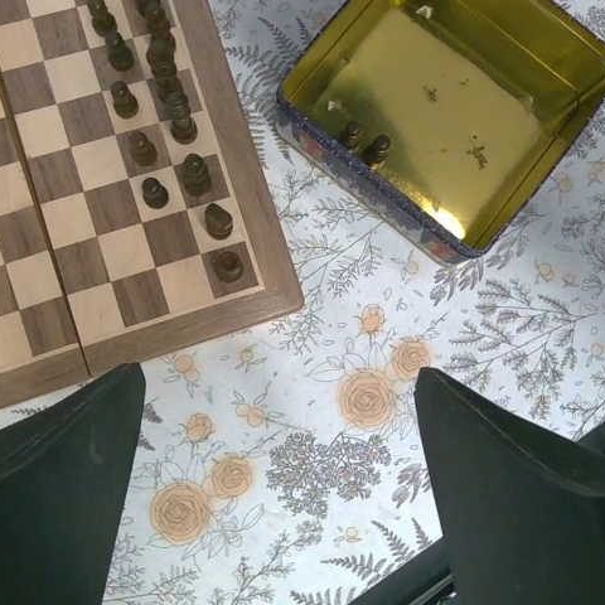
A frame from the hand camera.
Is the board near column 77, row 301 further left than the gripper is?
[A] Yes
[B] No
A
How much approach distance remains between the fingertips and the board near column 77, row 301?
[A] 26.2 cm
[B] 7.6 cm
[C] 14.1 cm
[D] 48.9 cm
C
